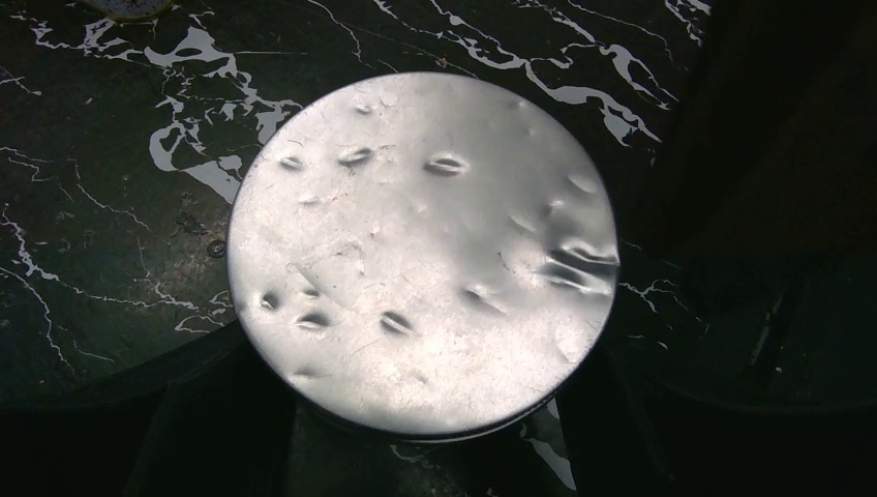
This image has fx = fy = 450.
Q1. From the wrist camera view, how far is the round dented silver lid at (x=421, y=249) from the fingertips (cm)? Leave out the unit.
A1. 6.2

